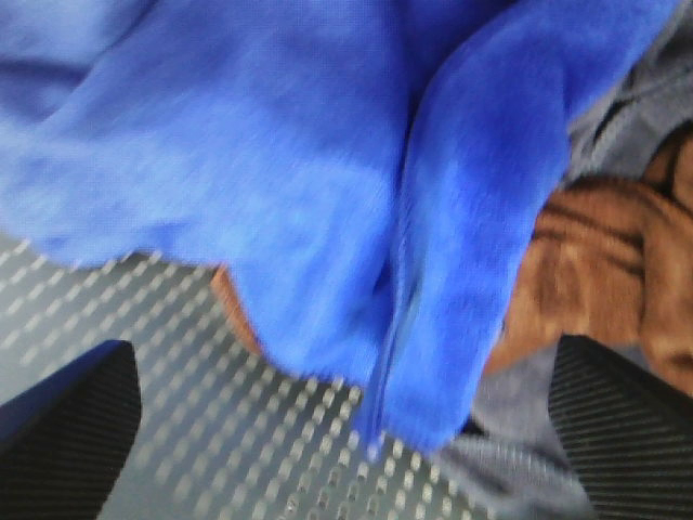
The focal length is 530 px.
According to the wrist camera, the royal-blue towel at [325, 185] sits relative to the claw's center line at 0.025 m up.
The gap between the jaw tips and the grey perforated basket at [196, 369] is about 0.148 m.
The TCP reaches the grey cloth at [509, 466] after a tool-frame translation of 0.071 m right, 0.099 m down and 0.075 m forward.
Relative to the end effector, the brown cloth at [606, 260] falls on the right.
